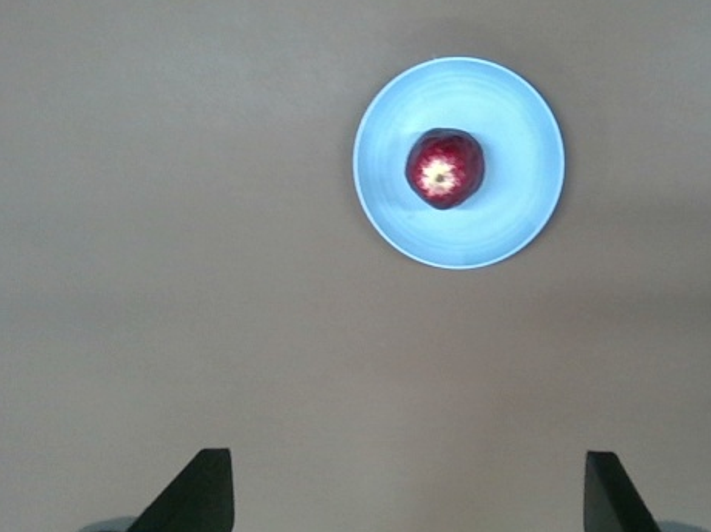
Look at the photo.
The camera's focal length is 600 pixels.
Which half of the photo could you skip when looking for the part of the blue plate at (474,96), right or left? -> Left.
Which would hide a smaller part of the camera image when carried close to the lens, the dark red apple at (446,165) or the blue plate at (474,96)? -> The dark red apple.
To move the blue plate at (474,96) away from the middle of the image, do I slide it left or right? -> Right.
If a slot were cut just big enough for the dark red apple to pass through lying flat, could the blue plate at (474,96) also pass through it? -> No.
